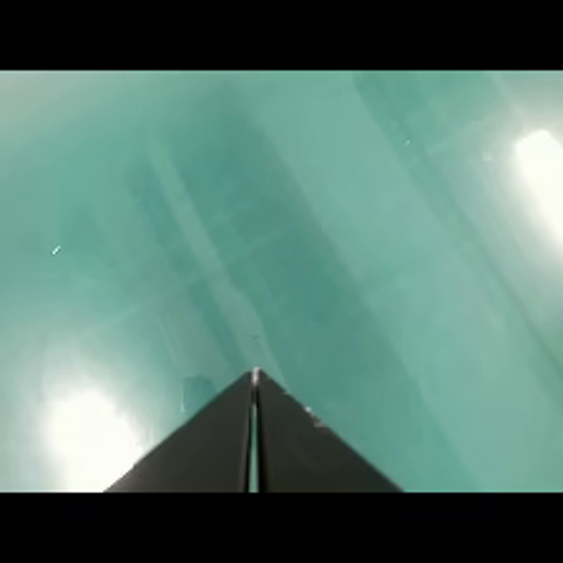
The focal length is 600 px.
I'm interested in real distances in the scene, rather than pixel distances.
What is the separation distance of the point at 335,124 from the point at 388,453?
25.4 centimetres

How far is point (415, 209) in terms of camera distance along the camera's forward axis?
1.516ft

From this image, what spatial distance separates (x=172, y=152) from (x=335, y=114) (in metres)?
0.13

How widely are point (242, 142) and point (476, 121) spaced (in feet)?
0.61

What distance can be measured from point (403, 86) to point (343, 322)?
19.9cm

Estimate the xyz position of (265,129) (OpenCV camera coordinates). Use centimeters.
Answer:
(0.2, -12.8, 47.6)

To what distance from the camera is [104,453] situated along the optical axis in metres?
0.42

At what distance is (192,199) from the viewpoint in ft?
1.52

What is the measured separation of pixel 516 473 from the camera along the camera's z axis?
42.1cm

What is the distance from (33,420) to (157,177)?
200 mm

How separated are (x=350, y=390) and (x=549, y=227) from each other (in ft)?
0.65

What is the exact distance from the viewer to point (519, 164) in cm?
47.1

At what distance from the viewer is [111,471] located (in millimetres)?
421

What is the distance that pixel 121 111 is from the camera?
1.553 ft

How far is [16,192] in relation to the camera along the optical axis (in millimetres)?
454

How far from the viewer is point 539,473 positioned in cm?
42.0

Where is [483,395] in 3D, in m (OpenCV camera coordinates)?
(0.160, 0.076, 0.436)

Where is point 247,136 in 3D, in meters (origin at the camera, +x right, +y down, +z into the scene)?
(-0.012, -0.121, 0.473)
